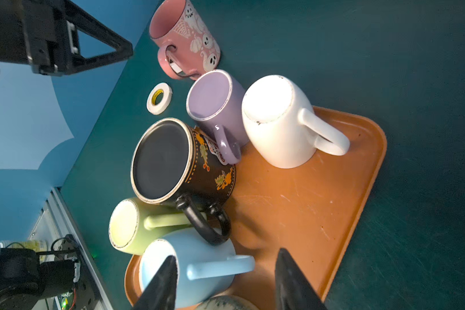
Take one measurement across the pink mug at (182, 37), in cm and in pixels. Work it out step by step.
Real size ≈ 9.6 cm
Opposite edges: (157, 54), (204, 24)
Size in pixels = √((204 − 157)² + (54 − 24)²) = 56 px
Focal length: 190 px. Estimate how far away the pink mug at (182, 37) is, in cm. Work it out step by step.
Depth = focal length × real size ÷ size in pixels = 190 × 9.6 ÷ 56 = 32.6 cm
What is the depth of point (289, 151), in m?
0.22
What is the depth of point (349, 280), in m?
0.20
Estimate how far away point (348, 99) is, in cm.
25.4
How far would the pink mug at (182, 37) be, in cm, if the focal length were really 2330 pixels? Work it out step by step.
Depth = focal length × real size ÷ size in pixels = 2330 × 9.6 ÷ 56 = 399.4 cm
